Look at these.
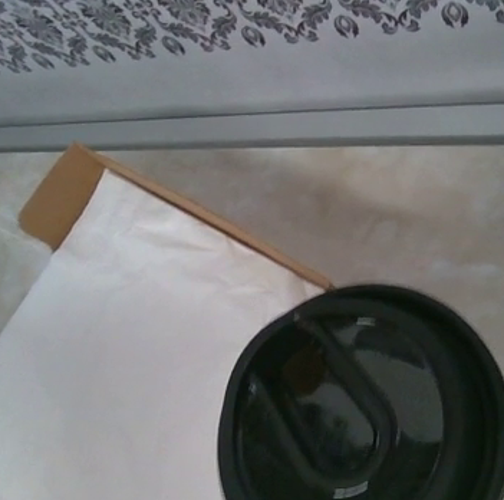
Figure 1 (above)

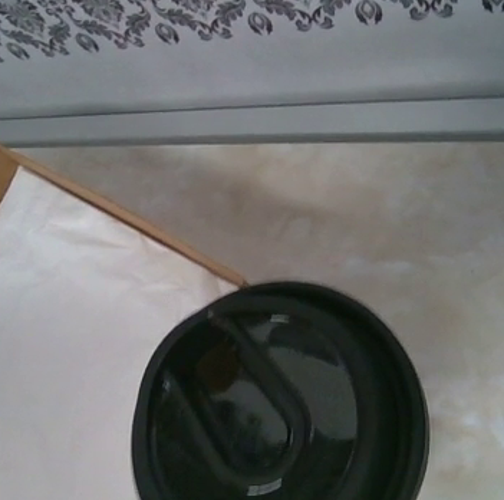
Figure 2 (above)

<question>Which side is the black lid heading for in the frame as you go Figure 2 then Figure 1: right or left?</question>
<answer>Right</answer>
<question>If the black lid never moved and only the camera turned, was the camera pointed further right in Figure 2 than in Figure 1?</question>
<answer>Yes</answer>
